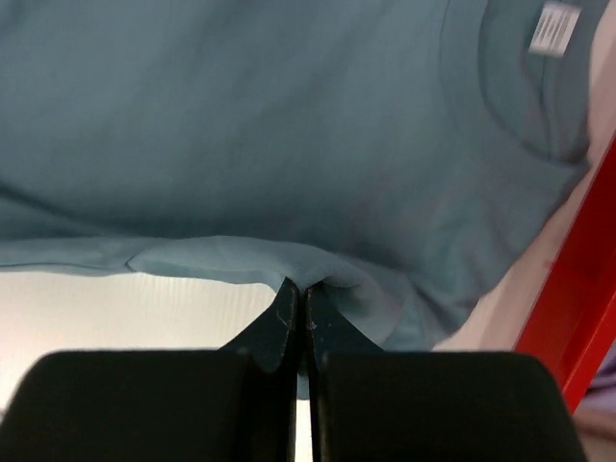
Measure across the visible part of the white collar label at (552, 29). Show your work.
Physical size: about 2.3 cm
Endpoints: (537, 23), (571, 36)
Size in pixels = sqrt((571 - 537)^2 + (36 - 23)^2) = 36 px
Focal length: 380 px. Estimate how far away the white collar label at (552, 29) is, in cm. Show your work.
Distance = focal length * physical size / size in pixels = 380 * 2.3 / 36 = 24.3 cm
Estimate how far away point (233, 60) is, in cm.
24.1
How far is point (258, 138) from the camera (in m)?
0.25
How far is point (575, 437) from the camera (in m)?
0.03
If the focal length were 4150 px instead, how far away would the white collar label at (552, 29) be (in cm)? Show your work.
Distance = focal length * physical size / size in pixels = 4150 * 2.3 / 36 = 265.1 cm
